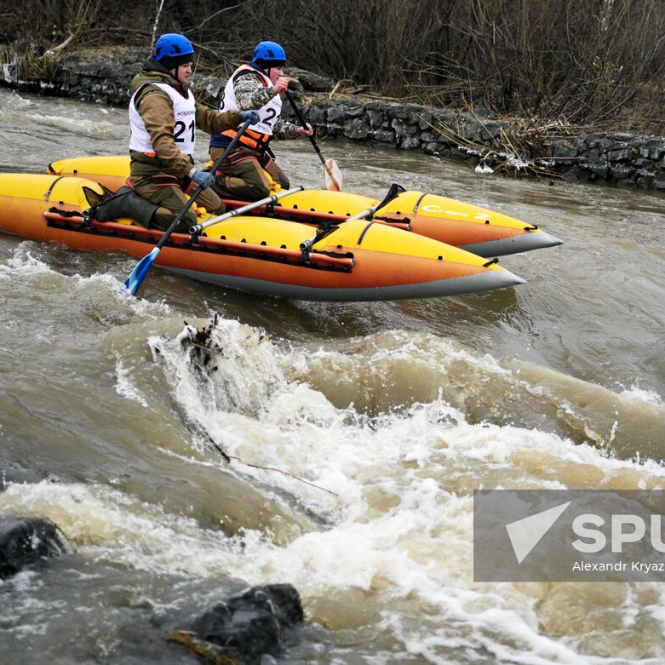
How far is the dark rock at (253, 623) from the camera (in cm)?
314.6
